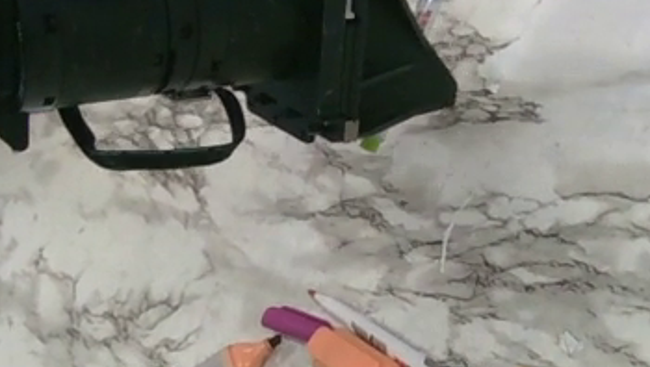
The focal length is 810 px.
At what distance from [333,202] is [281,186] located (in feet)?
0.135

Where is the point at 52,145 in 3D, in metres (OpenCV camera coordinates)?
(-0.199, -0.026, 0.604)

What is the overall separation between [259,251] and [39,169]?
237 millimetres

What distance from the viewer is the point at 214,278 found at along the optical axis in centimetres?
44.3

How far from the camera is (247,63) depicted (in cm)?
30.0

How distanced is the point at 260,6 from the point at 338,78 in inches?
1.56

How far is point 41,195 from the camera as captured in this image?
57.7 cm

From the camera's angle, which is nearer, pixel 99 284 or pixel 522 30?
pixel 522 30

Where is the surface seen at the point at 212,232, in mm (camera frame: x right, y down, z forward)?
(-64, 29, 464)

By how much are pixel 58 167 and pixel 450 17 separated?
29.9 cm

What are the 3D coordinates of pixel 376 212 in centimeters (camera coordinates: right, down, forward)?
(2.6, 1.5, 41.0)

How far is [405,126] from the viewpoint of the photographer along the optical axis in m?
0.430

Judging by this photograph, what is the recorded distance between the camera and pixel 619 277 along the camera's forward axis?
32.4cm

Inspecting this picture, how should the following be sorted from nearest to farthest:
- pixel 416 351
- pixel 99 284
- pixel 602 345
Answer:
pixel 602 345
pixel 416 351
pixel 99 284

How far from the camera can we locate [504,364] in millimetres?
329

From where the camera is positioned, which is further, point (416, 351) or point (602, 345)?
point (416, 351)

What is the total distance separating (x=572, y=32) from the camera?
40.7cm

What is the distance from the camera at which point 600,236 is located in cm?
33.9

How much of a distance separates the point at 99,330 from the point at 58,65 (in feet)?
0.817

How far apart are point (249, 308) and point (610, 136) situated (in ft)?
0.644

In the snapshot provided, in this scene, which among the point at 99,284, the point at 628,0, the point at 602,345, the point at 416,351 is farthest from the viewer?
the point at 99,284

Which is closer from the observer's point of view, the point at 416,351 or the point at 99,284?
the point at 416,351

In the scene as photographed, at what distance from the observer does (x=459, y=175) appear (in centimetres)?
39.5
